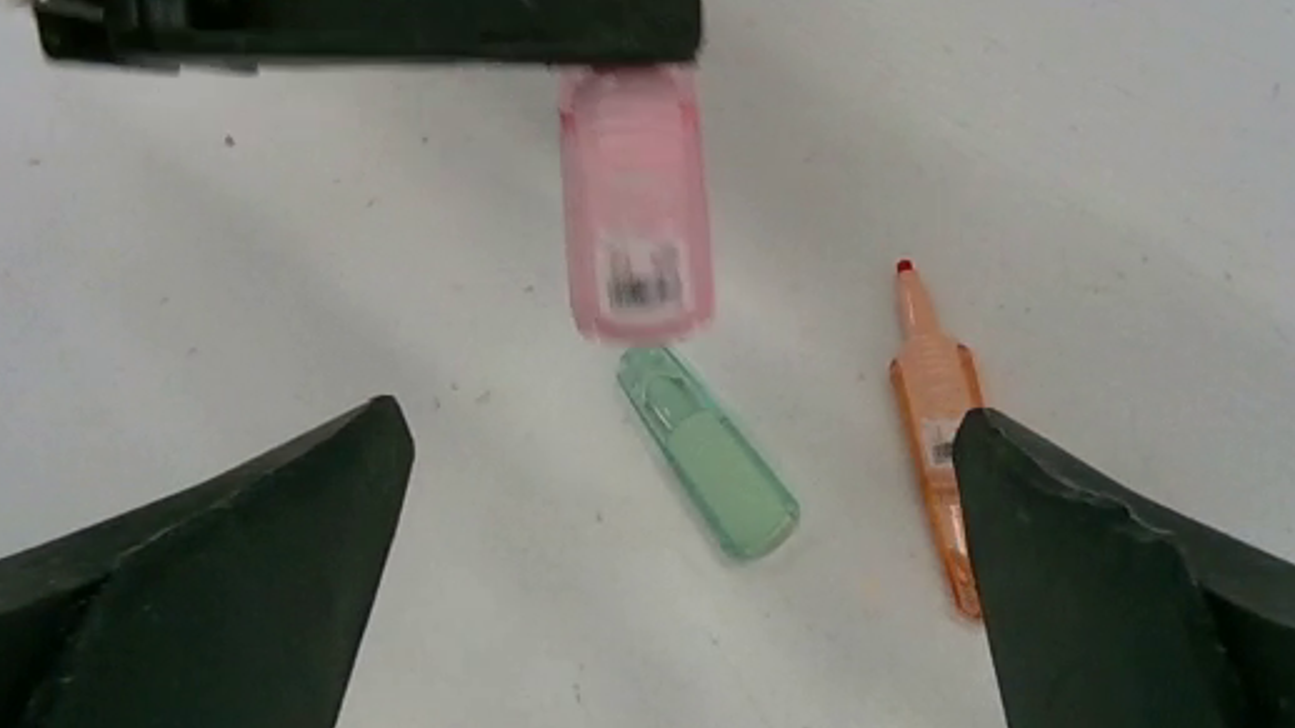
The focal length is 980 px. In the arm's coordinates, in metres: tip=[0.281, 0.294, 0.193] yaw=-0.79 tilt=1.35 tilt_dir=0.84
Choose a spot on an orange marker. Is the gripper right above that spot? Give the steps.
Orange marker: at (933, 369)
Spot straight below the gripper: (848, 614)
Offset right in the image ≈ 0.033 m
Offset up in the image ≈ 0.072 m
Image right, in the arm's axes = (cos(yaw), sin(yaw)) = (cos(-0.79), sin(-0.79)) = (0.704, -0.710)
Image up, in the arm's axes = (-sin(yaw), cos(yaw)) = (0.710, 0.704)
Move = offset right × image right + offset up × image up = 0.033 × (0.704, -0.710) + 0.072 × (0.710, 0.704) = (0.074, 0.027) m
Goal = tip + move = (0.281, 0.294) + (0.074, 0.027) = (0.355, 0.321) m
Length of the move = √(0.074² + 0.027²) = 0.079 m
Lined up (within 0.02 m)? 0.079 ≥ 0.02, so no
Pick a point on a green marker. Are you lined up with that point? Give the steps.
Green marker: at (751, 514)
Spot straight below the gripper: (848, 614)
Offset right in the image ≈ -0.027 m
Offset up in the image ≈ 0.030 m
Image right, in the arm's axes = (cos(yaw), sin(yaw)) = (cos(-0.79), sin(-0.79)) = (0.704, -0.710)
Image up, in the arm's axes = (-sin(yaw), cos(yaw)) = (0.710, 0.704)
Move = offset right × image right + offset up × image up = -0.027 × (0.704, -0.710) + 0.030 × (0.710, 0.704) = (0.002, 0.040) m
Goal = tip + move = (0.281, 0.294) + (0.002, 0.040) = (0.283, 0.334) m
Length of the move = √(0.002² + 0.040²) = 0.040 m
Lined up (within 0.02 m)? 0.040 ≥ 0.02, so no
